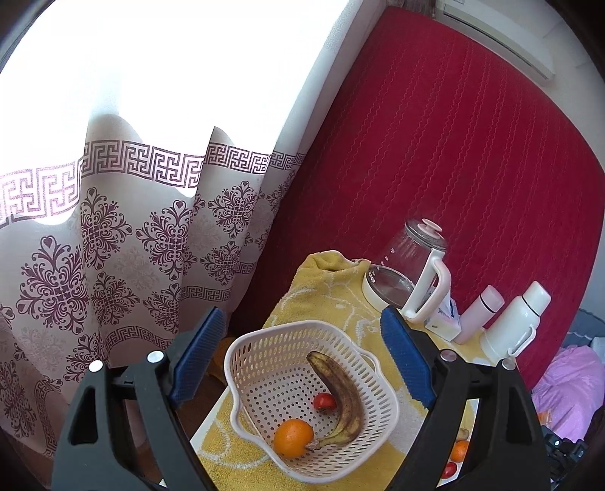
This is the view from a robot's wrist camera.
**Question:** what is distance of pixel (x=392, y=406) to the camera
I need it in m. Format: JSON
**Answer:** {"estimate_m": 0.199}

**Question:** Of pixel (x=111, y=312) and pixel (x=202, y=342), which is a longer way from the camera? Format: JSON
**Answer:** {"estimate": "pixel (x=111, y=312)"}

**Question:** whats closer to the camera pixel (x=444, y=261) or pixel (x=194, y=366)
Format: JSON
**Answer:** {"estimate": "pixel (x=194, y=366)"}

**Question:** how far away is pixel (x=364, y=433) from the camera in this shot
I need it in m. Format: JSON
**Answer:** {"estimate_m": 0.188}

**Question:** From this vantage point, how far off is pixel (x=204, y=277) in m? Format: JSON
**Answer:** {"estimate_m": 0.605}

